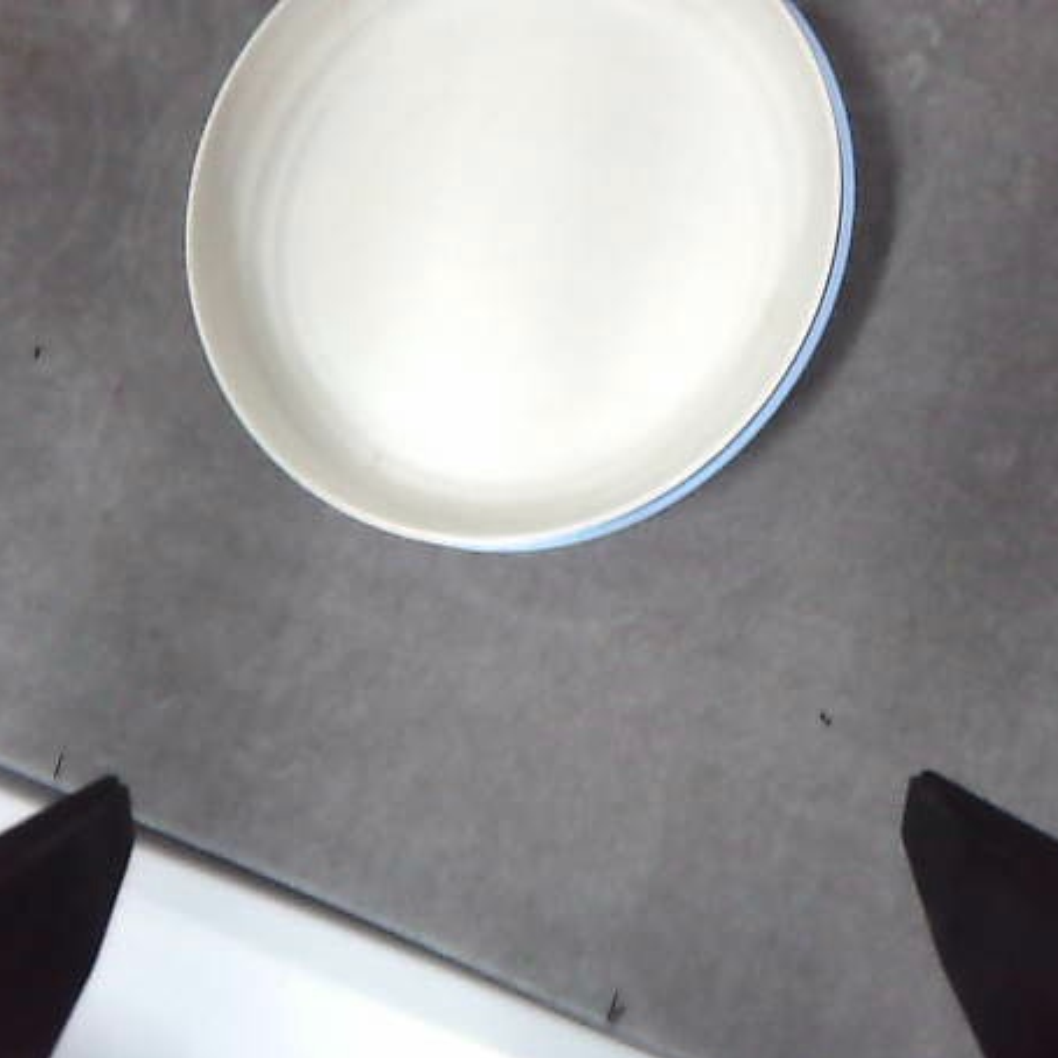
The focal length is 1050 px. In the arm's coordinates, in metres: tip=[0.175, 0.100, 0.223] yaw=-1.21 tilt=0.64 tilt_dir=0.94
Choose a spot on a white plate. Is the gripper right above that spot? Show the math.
White plate: pixel (511, 255)
Spot straight below the gripper: (775, 759)
Offset right in the picture: about -0.078 m
Offset up in the picture: about 0.161 m
Picture right, in the arm's axes = (cos(yaw), sin(yaw)) = (cos(-1.21), sin(-1.21)) = (0.353, -0.936)
Picture up, in the arm's axes = (-sin(yaw), cos(yaw)) = (0.936, 0.353)
Move = offset right * picture right + offset up * picture up = -0.078 * (0.353, -0.936) + 0.161 * (0.936, 0.353) = (0.123, 0.130) m
Goal = tip + move = (0.175, 0.100) + (0.123, 0.130) = (0.298, 0.230) m
Distance to move = sqrt(0.123^2 + 0.130^2) = 0.179 m
Lined up (within 0.02 m)? 0.179 >= 0.02, so no
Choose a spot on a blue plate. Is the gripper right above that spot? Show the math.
Blue plate: pixel (828, 255)
Spot straight below the gripper: (775, 759)
Offset right in the picture: about 0.021 m
Offset up in the picture: about 0.145 m
Picture right, in the arm's axes = (cos(yaw), sin(yaw)) = (cos(-1.21), sin(-1.21)) = (0.353, -0.936)
Picture up, in the arm's axes = (-sin(yaw), cos(yaw)) = (0.936, 0.353)
Move = offset right * picture right + offset up * picture up = 0.021 * (0.353, -0.936) + 0.145 * (0.936, 0.353) = (0.143, 0.032) m
Goal = tip + move = (0.175, 0.100) + (0.143, 0.032) = (0.318, 0.132) m
Distance to move = sqrt(0.143^2 + 0.032^2) = 0.147 m
Lined up (within 0.02 m)? 0.147 >= 0.02, so no
